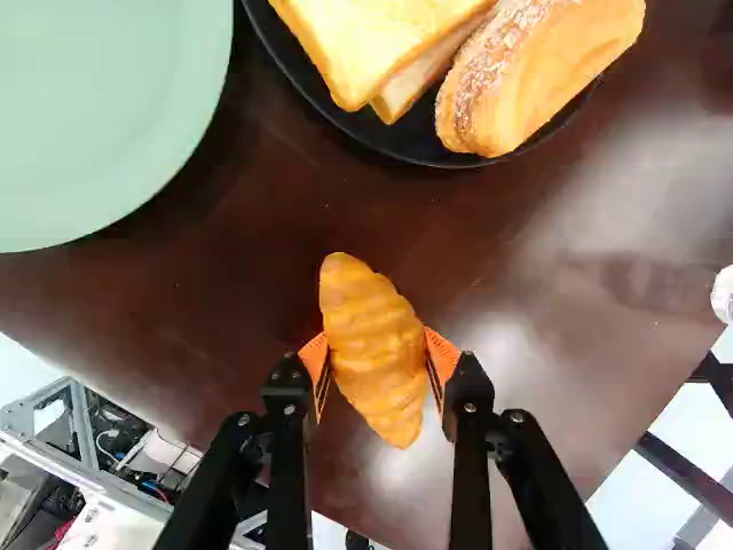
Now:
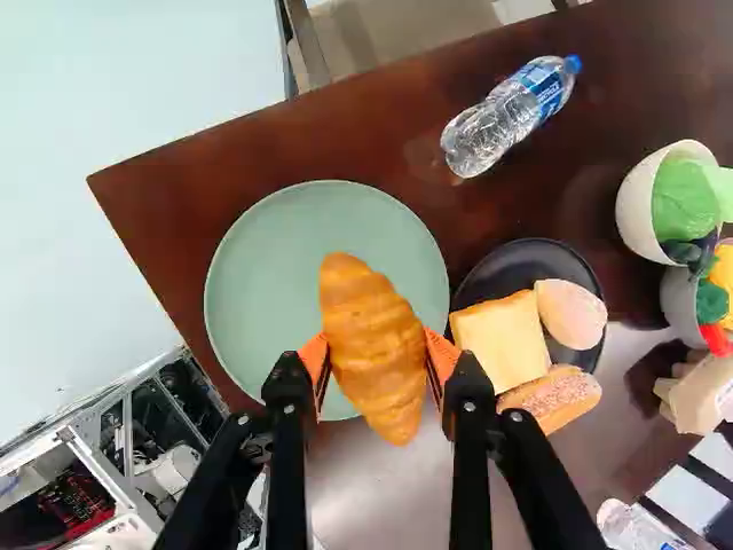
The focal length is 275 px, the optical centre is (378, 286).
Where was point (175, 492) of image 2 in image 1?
[174, 462]
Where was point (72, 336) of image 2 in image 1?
hidden
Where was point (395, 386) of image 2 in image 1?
moved
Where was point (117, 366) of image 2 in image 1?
hidden
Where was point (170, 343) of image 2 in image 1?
hidden
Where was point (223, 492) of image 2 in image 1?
on the gripper
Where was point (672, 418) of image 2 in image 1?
out of view
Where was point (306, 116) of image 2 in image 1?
out of view
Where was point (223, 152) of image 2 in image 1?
out of view
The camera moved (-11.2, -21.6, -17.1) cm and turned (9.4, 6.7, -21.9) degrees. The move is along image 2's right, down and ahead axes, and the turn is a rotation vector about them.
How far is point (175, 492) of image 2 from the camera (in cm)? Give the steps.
Match in image 1: (174, 462)
Lens distortion: small
Without the rotation = (174, 462) rotated by (-9.4, -6.7, 21.9) degrees = (15, 437)
Shift in x = 15 - 175 = -160 px
Pixels from centre = 15 - 378 = -363 px
Depth = (focal length * move right - pixels from centre * move ahead) / shift = (275 * (-11.2) - (-363) * (-17.1)) / (-160) = (-3080 - 6207.3) / (-160) = -9287.3 / (-160) = 58.0 cm
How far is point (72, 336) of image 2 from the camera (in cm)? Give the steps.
Match in image 1: hidden, so can't triangulate
Depth by eye ~ 83.8 cm
